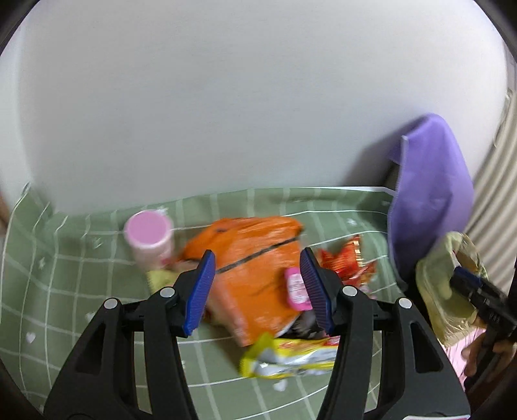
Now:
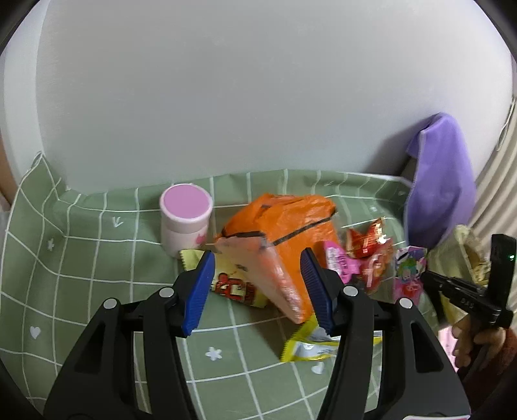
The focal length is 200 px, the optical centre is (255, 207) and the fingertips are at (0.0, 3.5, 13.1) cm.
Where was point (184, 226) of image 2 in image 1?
[146, 251]
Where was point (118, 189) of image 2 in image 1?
[97, 212]
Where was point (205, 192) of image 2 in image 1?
[164, 218]
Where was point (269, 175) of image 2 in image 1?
[234, 196]
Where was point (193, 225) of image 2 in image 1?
[154, 250]
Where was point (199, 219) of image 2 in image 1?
[160, 243]
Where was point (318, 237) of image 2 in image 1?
[281, 258]
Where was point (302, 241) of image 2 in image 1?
[260, 264]
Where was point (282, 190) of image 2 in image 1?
[247, 209]
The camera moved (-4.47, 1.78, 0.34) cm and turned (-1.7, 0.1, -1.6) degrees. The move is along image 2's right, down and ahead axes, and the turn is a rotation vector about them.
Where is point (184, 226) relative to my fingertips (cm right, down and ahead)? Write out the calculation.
Same point in image 1: (146, 251)
Lens distortion: too large to triangulate
Estimated depth ≈ 16.8 cm
Right of the camera ≈ -6.3 cm
Down from the camera ≈ 1.7 cm
From the fingertips = (right, down, depth) − fingertips = (-6.3, 1.7, 16.8) − (0.0, 3.5, 13.1) = (-6.3, -1.8, 3.7) cm
Would closing now pinch that exact spot? no
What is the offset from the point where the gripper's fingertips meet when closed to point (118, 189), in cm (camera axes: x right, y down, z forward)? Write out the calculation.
Same point in image 1: (97, 212)
Lens distortion: too large to triangulate
Estimated depth ≈ 21.6 cm
Right of the camera ≈ -18.1 cm
Down from the camera ≈ -2.3 cm
From the fingertips = (right, down, depth) − fingertips = (-18.1, -2.3, 21.6) − (0.0, 3.5, 13.1) = (-18.1, -5.8, 8.5) cm
Would closing now pinch that exact spot? no
